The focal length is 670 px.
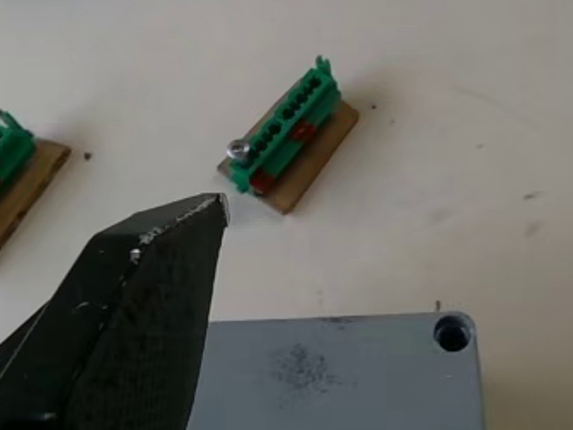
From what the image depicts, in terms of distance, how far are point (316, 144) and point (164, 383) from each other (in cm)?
14.6

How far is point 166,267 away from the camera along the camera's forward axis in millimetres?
82

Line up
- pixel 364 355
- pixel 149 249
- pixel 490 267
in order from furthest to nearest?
1. pixel 490 267
2. pixel 364 355
3. pixel 149 249

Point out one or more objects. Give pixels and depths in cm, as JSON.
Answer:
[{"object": "lid", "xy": [326, 429], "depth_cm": 13.0}]

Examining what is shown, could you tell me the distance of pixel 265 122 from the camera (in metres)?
0.22

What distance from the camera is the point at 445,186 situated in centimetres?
20.9

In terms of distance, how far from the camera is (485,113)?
21.8 centimetres

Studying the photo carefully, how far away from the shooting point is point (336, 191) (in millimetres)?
214

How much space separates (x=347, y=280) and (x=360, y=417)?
74 millimetres

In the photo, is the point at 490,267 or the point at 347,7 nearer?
the point at 490,267

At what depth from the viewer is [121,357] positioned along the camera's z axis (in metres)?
0.07

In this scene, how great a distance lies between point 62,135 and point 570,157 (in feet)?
0.56

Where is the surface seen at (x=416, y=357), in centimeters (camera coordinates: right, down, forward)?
(2.6, 2.8, 13.3)

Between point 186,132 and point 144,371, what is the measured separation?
163 mm

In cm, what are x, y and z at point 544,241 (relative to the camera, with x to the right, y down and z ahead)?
(7.8, 0.8, 19.6)

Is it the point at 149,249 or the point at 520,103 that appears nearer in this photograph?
the point at 149,249

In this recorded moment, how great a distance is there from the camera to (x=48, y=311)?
71 millimetres

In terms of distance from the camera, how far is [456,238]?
20.2cm
